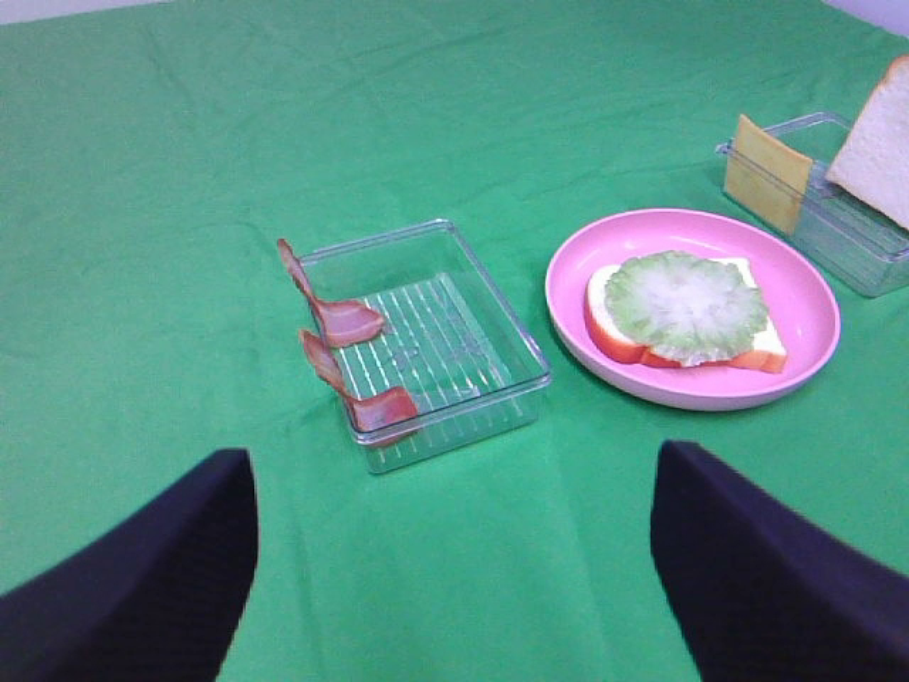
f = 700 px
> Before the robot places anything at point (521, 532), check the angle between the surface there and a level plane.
0 deg.
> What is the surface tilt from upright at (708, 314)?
87 deg.
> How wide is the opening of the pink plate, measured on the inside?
20 cm.
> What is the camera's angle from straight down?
45 deg.
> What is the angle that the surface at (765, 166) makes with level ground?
88 deg.
